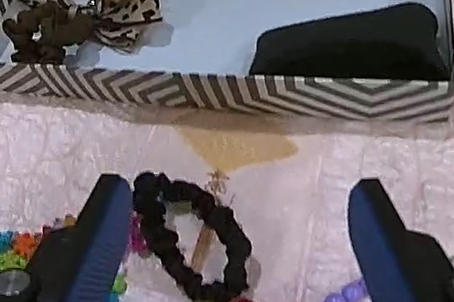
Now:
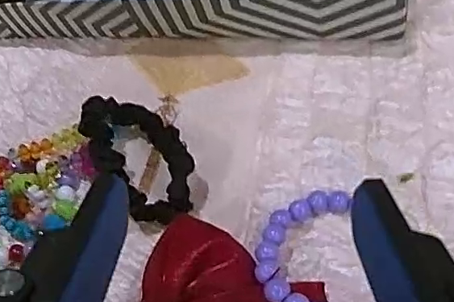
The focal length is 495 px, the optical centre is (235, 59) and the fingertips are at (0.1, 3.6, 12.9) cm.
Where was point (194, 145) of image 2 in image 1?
[249, 227]
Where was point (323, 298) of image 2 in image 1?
out of view
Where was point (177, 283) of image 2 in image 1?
out of view
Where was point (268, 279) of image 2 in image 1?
out of view
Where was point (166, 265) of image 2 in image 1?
out of view
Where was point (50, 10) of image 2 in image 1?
[94, 76]
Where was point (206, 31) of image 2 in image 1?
[255, 107]
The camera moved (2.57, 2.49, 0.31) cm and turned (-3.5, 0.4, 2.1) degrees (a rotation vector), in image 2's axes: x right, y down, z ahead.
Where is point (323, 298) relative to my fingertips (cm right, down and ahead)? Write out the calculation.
In image 1: out of view, so can't triangulate
Depth by eye: about 16.0 cm
Right of the camera: about 3.2 cm
Down from the camera: about 8.5 cm
From the fingertips = (right, down, depth) - fingertips = (3.2, 8.5, 16.0) - (0.1, 3.6, 12.9) = (3.1, 4.9, 3.1) cm
Between the fingers? no
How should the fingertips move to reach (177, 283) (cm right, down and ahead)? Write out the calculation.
In image 1: out of view, so can't triangulate
Depth by eye: about 16.4 cm
Right of the camera: about -2.1 cm
Down from the camera: about 8.1 cm
From the fingertips = (right, down, depth) - fingertips = (-2.1, 8.1, 16.4) - (0.1, 3.6, 12.9) = (-2.2, 4.5, 3.5) cm
Between the fingers? no
